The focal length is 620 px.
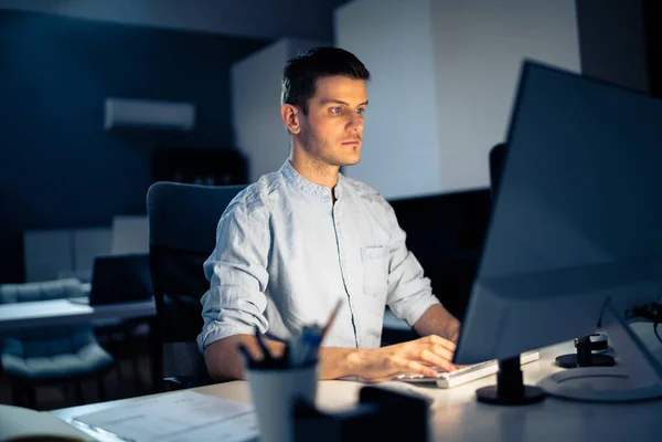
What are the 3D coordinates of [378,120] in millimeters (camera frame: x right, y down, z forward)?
(320, -666, 4160)

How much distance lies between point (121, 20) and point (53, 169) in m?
1.65

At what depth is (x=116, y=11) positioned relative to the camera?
6.26 m

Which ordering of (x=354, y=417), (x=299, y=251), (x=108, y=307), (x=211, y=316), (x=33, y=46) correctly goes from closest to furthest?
1. (x=354, y=417)
2. (x=211, y=316)
3. (x=299, y=251)
4. (x=108, y=307)
5. (x=33, y=46)

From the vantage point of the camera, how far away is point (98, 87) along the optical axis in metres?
6.34

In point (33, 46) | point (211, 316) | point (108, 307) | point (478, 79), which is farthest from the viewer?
point (33, 46)

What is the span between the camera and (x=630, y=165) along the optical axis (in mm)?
863

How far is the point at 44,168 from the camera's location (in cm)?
605

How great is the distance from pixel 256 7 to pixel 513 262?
6.69 m

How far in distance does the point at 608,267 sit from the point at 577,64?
265cm

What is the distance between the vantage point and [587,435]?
28.8 inches

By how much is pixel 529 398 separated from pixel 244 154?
6.30 metres

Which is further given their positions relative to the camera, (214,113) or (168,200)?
(214,113)

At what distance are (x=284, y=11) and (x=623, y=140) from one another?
21.7ft

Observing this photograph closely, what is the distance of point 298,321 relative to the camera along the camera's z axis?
1.43 meters

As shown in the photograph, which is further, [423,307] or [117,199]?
[117,199]

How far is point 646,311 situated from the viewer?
3.24ft

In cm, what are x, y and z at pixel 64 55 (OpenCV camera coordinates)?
(-264, -163, 618)

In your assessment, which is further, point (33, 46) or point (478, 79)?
point (33, 46)

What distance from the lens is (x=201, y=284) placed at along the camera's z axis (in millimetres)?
1631

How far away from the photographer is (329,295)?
1468 millimetres

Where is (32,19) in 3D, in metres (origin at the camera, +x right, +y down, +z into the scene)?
(-2.87, -1.93, 5.99)

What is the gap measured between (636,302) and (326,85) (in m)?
0.85
